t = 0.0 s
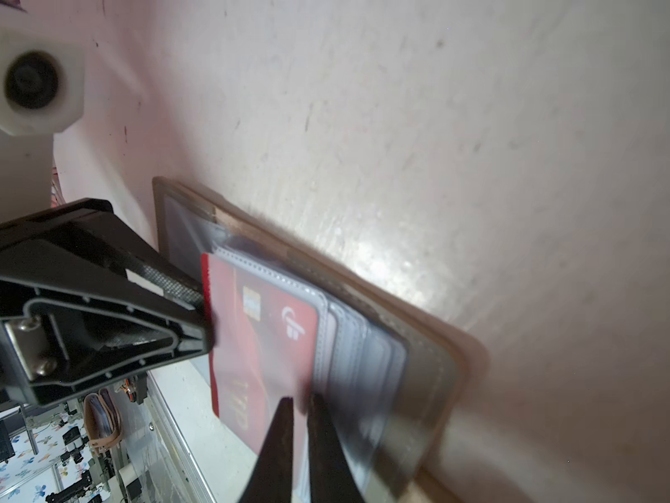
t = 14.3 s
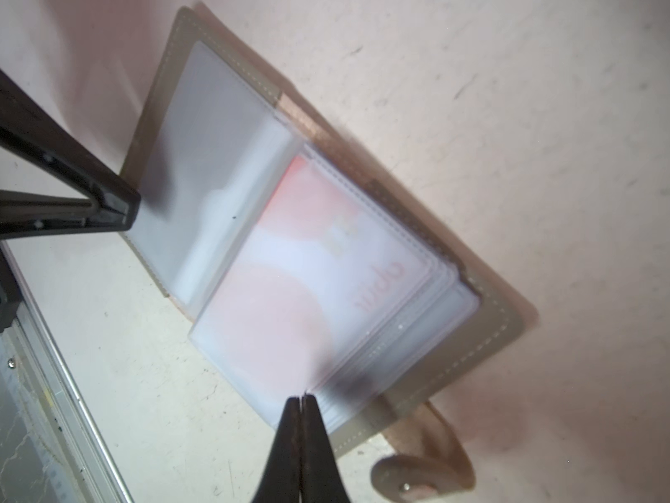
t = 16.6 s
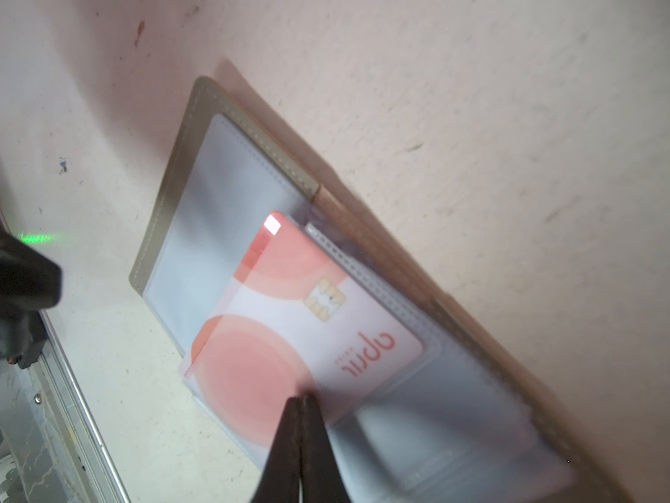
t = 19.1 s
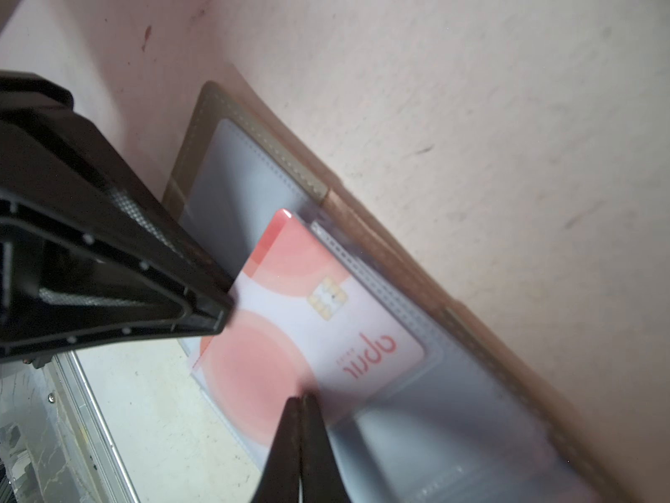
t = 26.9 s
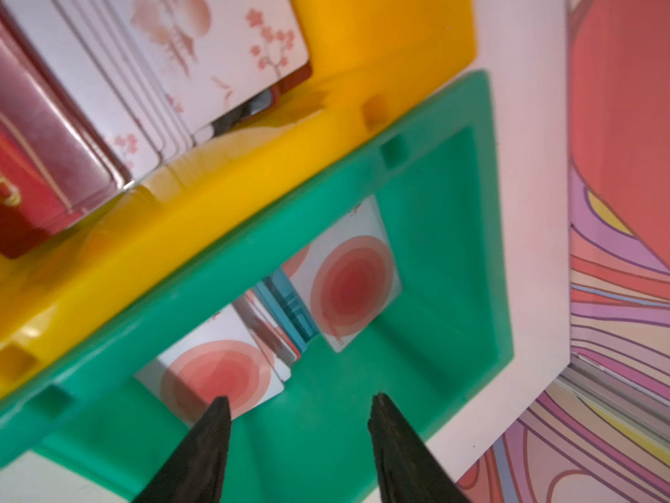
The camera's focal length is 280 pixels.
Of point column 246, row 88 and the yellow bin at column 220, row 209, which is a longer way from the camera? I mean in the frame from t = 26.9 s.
point column 246, row 88

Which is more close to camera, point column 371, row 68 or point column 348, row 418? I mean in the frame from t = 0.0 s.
point column 371, row 68

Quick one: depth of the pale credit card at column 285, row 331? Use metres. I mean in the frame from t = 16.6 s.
0.088 m

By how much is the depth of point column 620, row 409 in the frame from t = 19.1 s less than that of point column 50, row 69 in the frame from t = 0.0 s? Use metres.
0.020 m

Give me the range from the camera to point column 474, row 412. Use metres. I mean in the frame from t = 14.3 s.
0.095 m

